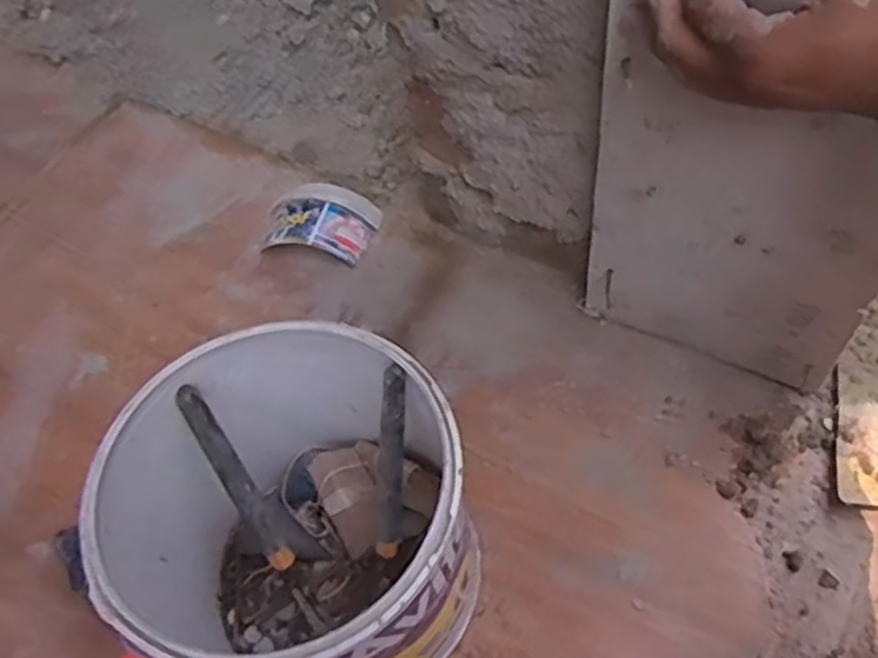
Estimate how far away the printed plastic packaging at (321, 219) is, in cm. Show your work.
Edge pixels: (272, 212), (378, 232)
True size ≈ 9.6 cm
Apparent size = sqrt((378 - 272)^2 + (232 - 212)^2) = 108 px
Focal length ≈ 780 px
Depth = focal length * true size / apparent size = 780 * 9.6 / 108 = 69.3 cm
